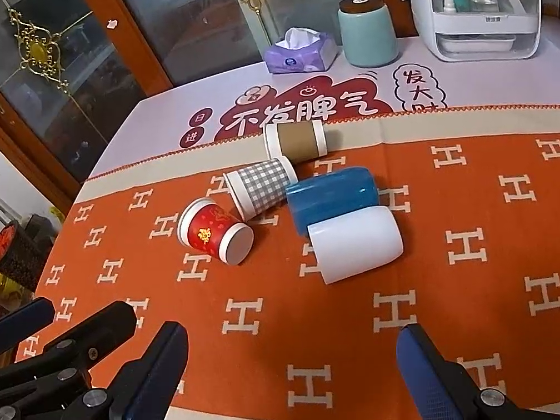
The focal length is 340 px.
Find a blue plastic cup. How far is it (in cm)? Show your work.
Position in the image: (318, 199)
Edges: (291, 213), (373, 177)
Span in the image = √((373 - 291)² + (213 - 177)²) = 90 px
Actual span ≈ 10.4 cm
Distance from the camera = focal length × actual span / span in the image = 340 × 10.4 / 90 = 39.3 cm
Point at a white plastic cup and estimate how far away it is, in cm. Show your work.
Position in the image: (351, 244)
Edges: (316, 255), (398, 229)
Span in the image = √((398 - 316)² + (255 - 229)²) = 86 px
Actual span ≈ 9.2 cm
Distance from the camera = focal length × actual span / span in the image = 340 × 9.2 / 86 = 36.4 cm
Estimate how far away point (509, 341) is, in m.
0.286
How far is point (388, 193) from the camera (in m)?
0.435
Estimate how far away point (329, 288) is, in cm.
38.6
